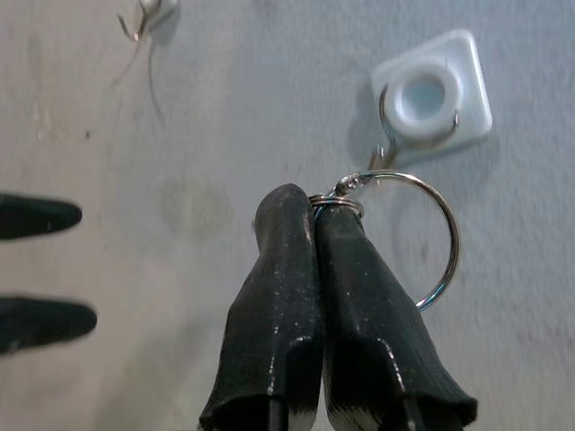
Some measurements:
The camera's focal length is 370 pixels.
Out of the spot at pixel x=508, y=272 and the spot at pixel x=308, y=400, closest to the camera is the spot at pixel x=308, y=400.
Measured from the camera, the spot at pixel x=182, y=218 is 265 mm away.
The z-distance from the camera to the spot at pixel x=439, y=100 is 134 mm.
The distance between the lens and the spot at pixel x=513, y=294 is 131 mm.
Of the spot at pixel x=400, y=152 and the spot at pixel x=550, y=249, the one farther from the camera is the spot at pixel x=400, y=152.
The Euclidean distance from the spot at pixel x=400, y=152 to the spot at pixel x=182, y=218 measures 173 mm.
